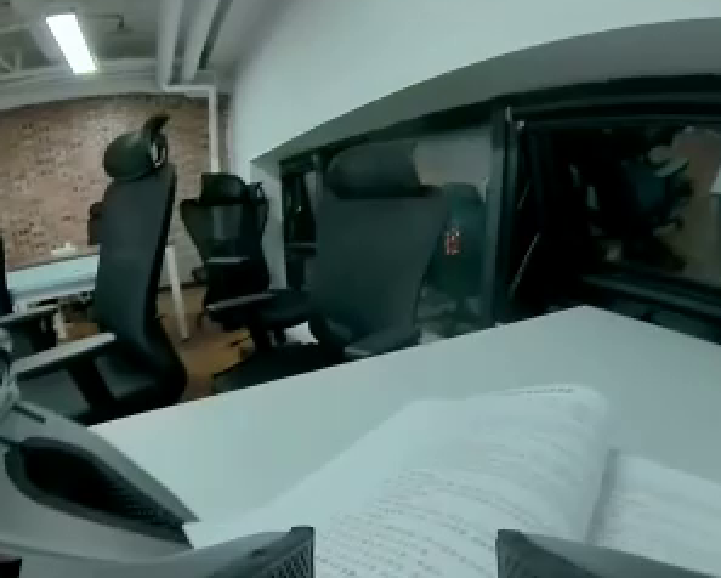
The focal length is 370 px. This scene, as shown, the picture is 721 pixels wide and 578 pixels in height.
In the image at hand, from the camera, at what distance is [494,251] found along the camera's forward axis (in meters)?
1.30

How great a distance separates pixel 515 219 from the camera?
1.27m

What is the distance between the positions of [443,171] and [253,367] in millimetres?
1139

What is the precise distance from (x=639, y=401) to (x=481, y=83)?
1.11m

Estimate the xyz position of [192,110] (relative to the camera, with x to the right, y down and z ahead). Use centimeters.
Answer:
(-185.4, -200.8, 385.0)

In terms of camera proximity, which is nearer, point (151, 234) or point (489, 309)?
point (151, 234)

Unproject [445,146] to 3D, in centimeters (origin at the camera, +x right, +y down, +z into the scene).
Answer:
(35.8, -62.6, 155.5)

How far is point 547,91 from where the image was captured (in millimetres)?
1031

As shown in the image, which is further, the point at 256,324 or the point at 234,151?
the point at 234,151

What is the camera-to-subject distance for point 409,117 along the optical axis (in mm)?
1637

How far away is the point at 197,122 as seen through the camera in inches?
153.51

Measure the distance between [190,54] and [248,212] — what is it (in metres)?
2.04

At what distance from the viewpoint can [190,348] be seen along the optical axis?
2.40m

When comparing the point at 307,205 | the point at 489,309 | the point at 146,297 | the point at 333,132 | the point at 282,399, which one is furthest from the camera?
the point at 307,205

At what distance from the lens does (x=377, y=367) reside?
438mm

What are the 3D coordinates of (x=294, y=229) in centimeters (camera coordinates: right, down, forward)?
(-56.9, -52.2, 321.7)

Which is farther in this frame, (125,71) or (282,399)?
(125,71)

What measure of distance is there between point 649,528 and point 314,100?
7.081 feet

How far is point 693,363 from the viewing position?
0.42m

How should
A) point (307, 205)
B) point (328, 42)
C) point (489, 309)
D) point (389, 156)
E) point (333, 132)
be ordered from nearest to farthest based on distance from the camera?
point (389, 156), point (489, 309), point (328, 42), point (333, 132), point (307, 205)

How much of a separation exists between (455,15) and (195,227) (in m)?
1.46

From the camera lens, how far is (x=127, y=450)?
0.28m

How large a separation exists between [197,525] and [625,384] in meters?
0.46
